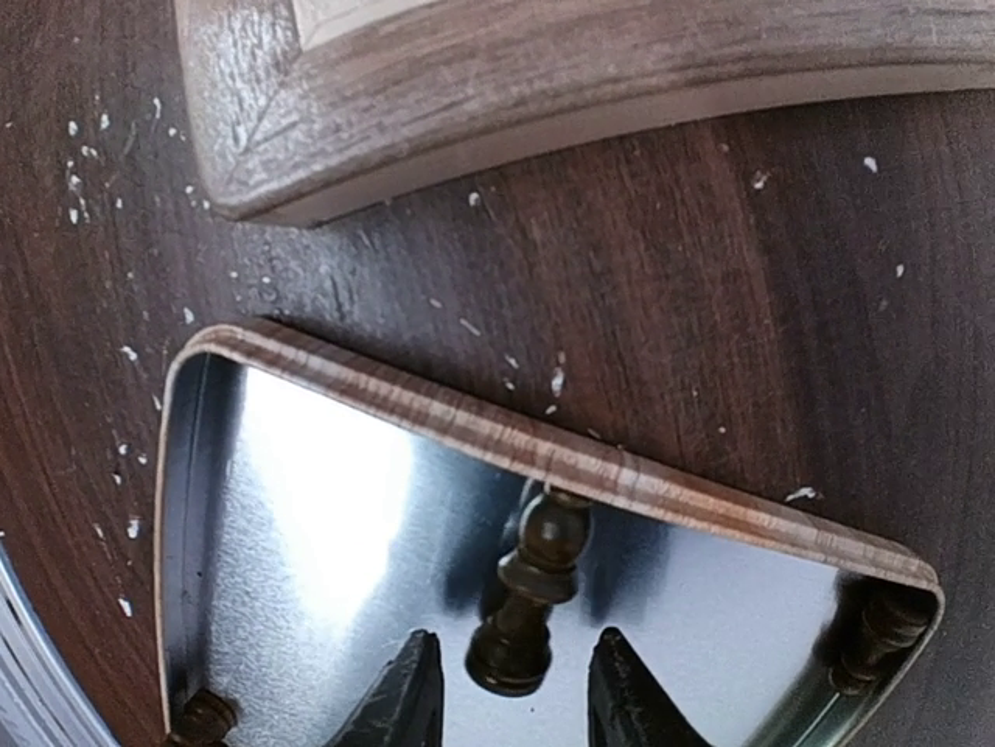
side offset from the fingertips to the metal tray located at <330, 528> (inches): 1.5 left
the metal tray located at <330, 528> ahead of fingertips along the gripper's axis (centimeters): 1.7
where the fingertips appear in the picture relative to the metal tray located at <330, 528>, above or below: below
